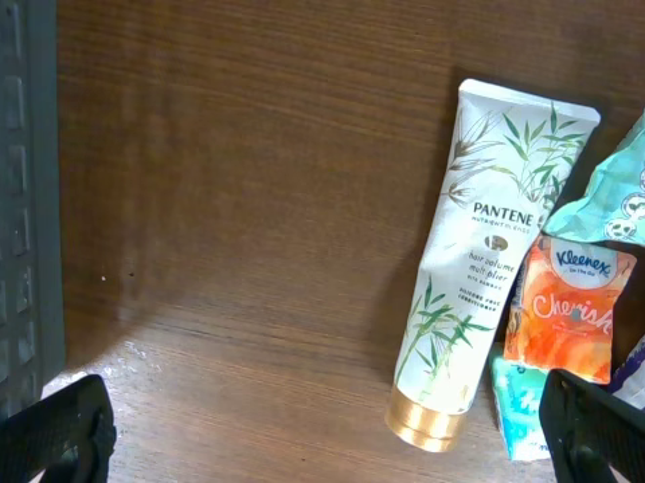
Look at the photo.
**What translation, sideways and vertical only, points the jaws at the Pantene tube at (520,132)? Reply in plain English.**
Correction is 10.4cm to the right and 2.3cm up.

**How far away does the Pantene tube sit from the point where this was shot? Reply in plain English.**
23.4cm from the camera.

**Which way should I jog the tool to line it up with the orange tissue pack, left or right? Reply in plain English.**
Going by the photo, right.

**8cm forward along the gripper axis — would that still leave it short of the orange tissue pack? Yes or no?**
Yes

